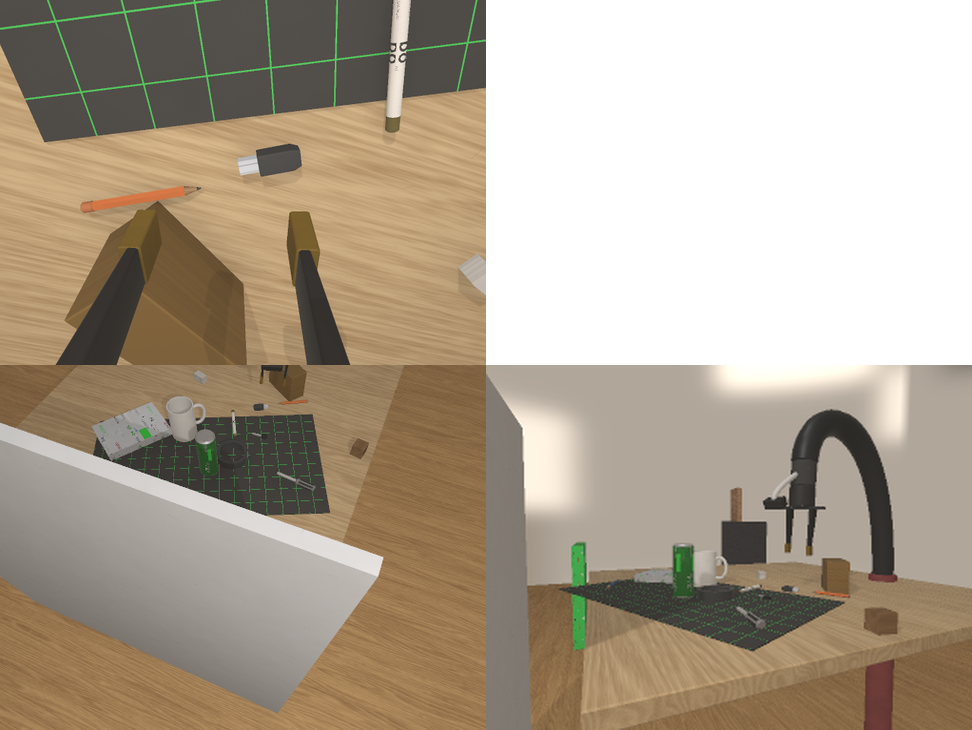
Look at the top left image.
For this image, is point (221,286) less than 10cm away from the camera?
No
